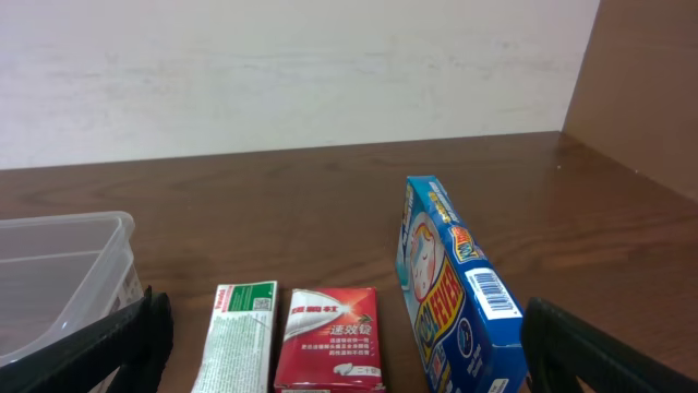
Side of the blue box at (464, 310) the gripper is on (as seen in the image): left
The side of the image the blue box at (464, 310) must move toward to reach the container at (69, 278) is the left.
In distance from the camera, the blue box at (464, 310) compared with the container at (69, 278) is closer.
